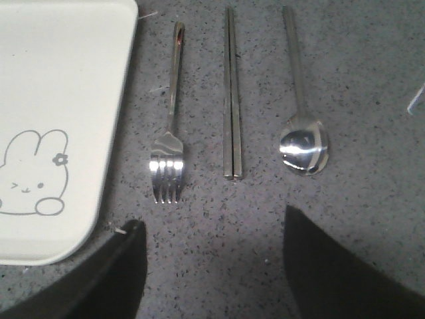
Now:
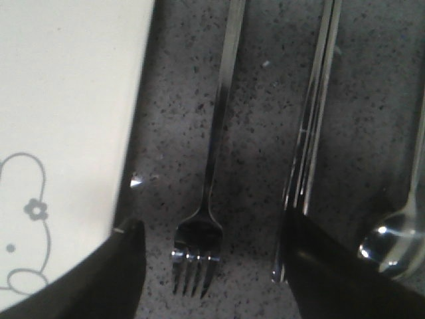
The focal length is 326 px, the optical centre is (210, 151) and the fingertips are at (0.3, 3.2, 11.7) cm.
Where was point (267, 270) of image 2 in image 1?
[222, 176]
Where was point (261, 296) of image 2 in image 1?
[221, 195]
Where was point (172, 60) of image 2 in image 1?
[145, 74]
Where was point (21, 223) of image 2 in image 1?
[49, 169]
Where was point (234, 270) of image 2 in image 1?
[198, 180]
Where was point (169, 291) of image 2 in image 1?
[152, 201]
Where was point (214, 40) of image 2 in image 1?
[168, 63]
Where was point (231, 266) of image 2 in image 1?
[196, 178]
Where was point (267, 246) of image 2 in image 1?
[219, 161]
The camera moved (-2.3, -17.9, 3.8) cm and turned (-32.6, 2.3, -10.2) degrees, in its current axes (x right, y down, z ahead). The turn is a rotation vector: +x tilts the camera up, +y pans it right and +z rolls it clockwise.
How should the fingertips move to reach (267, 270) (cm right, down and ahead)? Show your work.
Match in image 1: (222, 176)
Lens distortion: small
With the camera's turn undone = (222, 176) rotated by (32.6, -2.3, 10.2) degrees = (222, -22)
Parallax in y = -22 − 270 = -292 px
Pixels from centre = -22 − 151 = -173 px
Depth = (focal length × move down − pixels from centre × move ahead) / parallax = (326 × (-17.9) − (-173) × 3.8) / (-292) = (-5835.4 − (-657.4)) / (-292) = -5178 / (-292) = 17.7 cm
Right of the camera = (x − centre x) × depth / focal length = (267 − 210) × 17.7 / 326 = 3.1 cm
Down from the camera = (y − centre y) × depth / focal length = (270 − 151) × 17.7 / 326 = 6.5 cm
Offset = (right, down, depth) − fingertips = (3.1, 6.5, 17.7) − (0.3, 3.2, 11.7) = (2.8, 3.3, 6.0) cm
Between the fingers? no
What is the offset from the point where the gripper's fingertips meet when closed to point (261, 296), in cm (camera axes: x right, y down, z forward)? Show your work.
Match in image 1: (221, 195)
Lens distortion: small
With the camera's turn undone = (221, 195) rotated by (32.6, -2.3, 10.2) degrees = (217, 1)
Parallax in y = 1 − 296 = -295 px
Pixels from centre = 1 − 151 = -150 px
Depth = (focal length × move down − pixels from centre × move ahead) / parallax = (326 × (-17.9) − (-150) × 3.8) / (-295) = (-5835.4 − (-570)) / (-295) = -5265.4 / (-295) = 17.8 cm
Right of the camera = (x − centre x) × depth / focal length = (261 − 210) × 17.8 / 326 = 2.8 cm
Down from the camera = (y − centre y) × depth / focal length = (296 − 151) × 17.8 / 326 = 7.9 cm
Offset = (right, down, depth) − fingertips = (2.8, 7.9, 17.8) − (0.3, 3.2, 11.7) = (2.5, 4.7, 6.1) cm
Between the fingers? no
